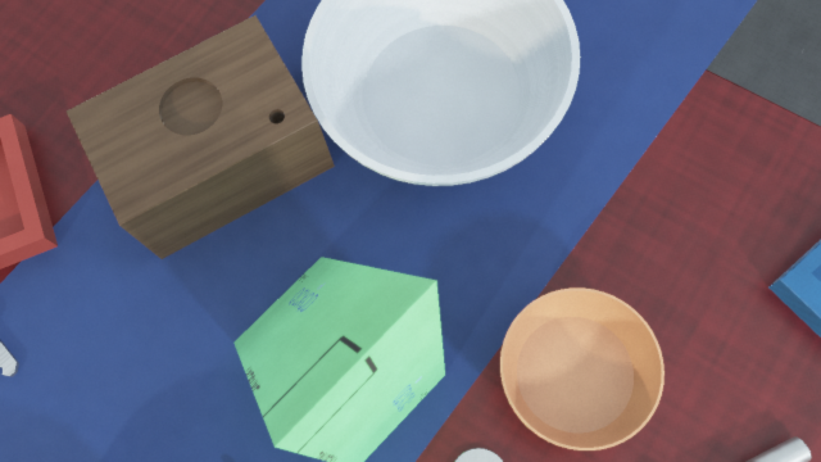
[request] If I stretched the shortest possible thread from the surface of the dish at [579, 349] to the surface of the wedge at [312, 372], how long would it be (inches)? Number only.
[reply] 0.9
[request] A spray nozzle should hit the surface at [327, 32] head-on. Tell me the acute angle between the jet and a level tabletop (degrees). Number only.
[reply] 22
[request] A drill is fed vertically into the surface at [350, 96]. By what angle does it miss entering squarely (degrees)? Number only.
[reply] 52
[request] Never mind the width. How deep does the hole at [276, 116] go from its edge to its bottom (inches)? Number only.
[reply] 0.4
